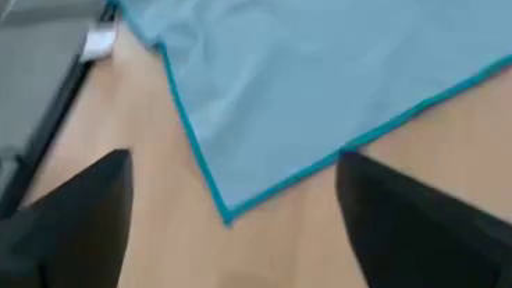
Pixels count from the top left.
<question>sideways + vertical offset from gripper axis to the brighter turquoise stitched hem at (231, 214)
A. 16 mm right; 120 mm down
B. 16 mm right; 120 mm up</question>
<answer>A</answer>
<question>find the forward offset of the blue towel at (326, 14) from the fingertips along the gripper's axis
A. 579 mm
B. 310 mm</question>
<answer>B</answer>
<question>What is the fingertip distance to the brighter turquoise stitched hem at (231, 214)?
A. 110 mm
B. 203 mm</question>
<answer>B</answer>
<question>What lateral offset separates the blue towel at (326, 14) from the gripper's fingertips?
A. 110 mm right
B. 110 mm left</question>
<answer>A</answer>
